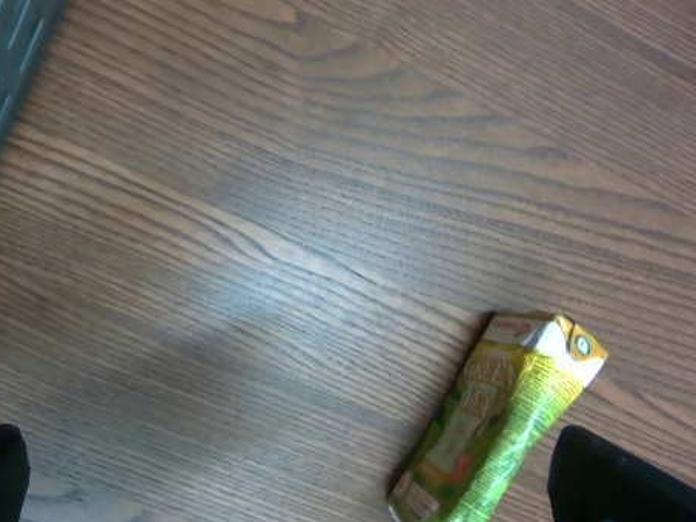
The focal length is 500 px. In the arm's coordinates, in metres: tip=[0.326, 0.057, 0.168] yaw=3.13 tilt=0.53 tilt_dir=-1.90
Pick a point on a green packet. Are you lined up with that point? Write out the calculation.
Green packet: pixel (535, 361)
Where the gripper would land: (218, 354)
Offset right in the image ≈ 0.151 m
Offset up in the image ≈ 0.001 m
Image right, in the arm's axes = (cos(yaw), sin(yaw)) = (cos(3.13), sin(3.13)) = (-1.000, 0.012)
Image up, in the arm's axes = (-sin(yaw), cos(yaw)) = (-0.012, -1.000)
Move = offset right × image right + offset up × image up = 0.151 × (-1.000, 0.012) + 0.001 × (-0.012, -1.000) = (-0.151, 0.001) m
New position = tip + move = (0.326, 0.057) + (-0.151, 0.001) = (0.175, 0.058) m
Distance to move = √((-0.151)² + 0.001²) = 0.151 m
Lined up (within 0.02 m)? 0.151 ≥ 0.02, so no
